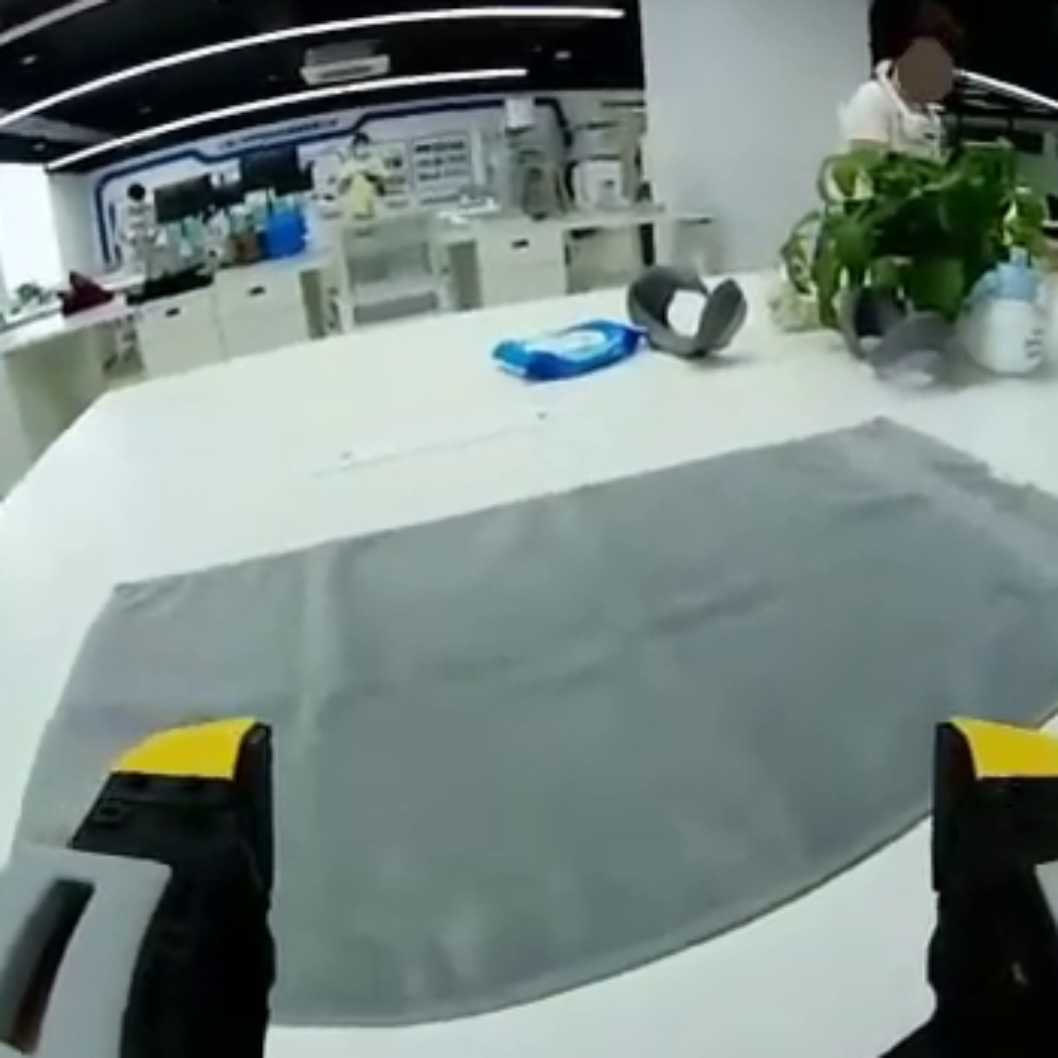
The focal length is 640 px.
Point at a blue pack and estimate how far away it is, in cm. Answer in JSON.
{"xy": [593, 346], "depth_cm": 80.3}
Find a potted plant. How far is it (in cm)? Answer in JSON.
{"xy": [908, 231], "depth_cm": 71.8}
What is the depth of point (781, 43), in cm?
306.4
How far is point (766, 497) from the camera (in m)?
0.473
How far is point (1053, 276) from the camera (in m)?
0.720
